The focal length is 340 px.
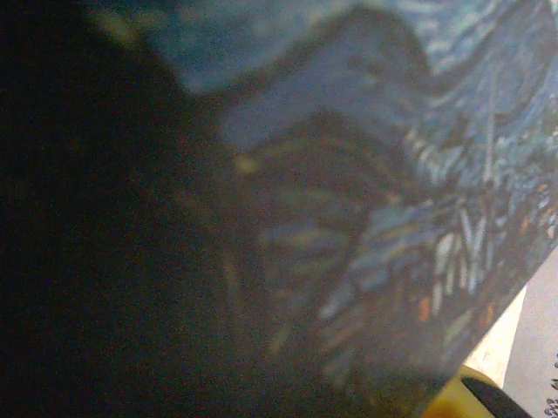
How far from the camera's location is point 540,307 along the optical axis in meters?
0.47

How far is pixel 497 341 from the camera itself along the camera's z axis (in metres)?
0.37

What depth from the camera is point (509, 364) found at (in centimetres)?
47.3

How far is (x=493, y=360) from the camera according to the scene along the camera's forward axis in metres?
0.37
